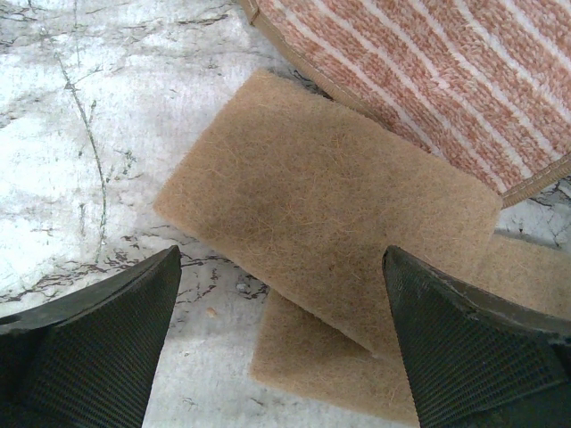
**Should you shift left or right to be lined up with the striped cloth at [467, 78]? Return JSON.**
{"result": "right"}

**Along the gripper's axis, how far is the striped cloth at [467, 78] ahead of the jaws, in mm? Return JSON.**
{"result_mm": 82}

